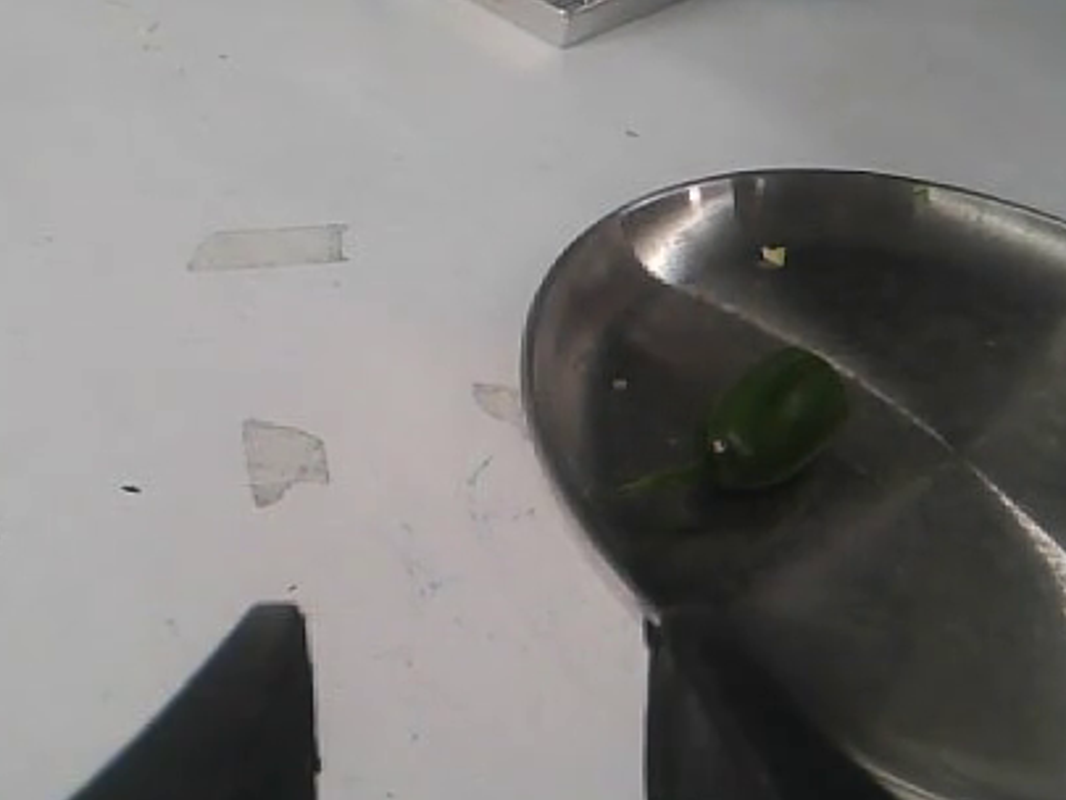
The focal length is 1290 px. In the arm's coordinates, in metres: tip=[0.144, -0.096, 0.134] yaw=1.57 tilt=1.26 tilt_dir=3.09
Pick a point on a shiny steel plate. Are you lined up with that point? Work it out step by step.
Shiny steel plate: pixel (1035, 582)
Going straight down, the gripper lands: below the image
Error right in the image ≈ 0.168 m
Error up in the image ≈ 0.153 m
Image right, in the arm's axes = (cos(yaw), sin(yaw)) = (cos(1.57), sin(1.57)) = (0.001, 1.000)
Image up, in the arm's axes = (-sin(yaw), cos(yaw)) = (-1.000, 0.001)
Move = error right × image right + error up × image up = 0.168 × (0.001, 1.000) + 0.153 × (-1.000, 0.001) = (-0.153, 0.168) m
Goal = tip + move = (0.144, -0.096) + (-0.153, 0.168) = (-0.009, 0.072) m
Length of the move = √((-0.153)² + 0.168²) = 0.227 m
Lined up (within 0.02 m)? 0.227 ≥ 0.02, so no
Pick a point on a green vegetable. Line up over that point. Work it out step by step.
Green vegetable: pixel (772, 422)
Going straight down, the gripper lands: below the image
Error right in the image ≈ 0.098 m
Error up in the image ≈ 0.183 m
Image right, in the arm's axes = (cos(yaw), sin(yaw)) = (cos(1.57), sin(1.57)) = (0.001, 1.000)
Image up, in the arm's axes = (-sin(yaw), cos(yaw)) = (-1.000, 0.001)
Move = error right × image right + error up × image up = 0.098 × (0.001, 1.000) + 0.183 × (-1.000, 0.001) = (-0.183, 0.098) m
Goal = tip + move = (0.144, -0.096) + (-0.183, 0.098) = (-0.039, 0.002) m
Length of the move = √((-0.183)² + 0.098²) = 0.208 m
Lined up already (within 0.02 m)? 0.208 ≥ 0.02, so no
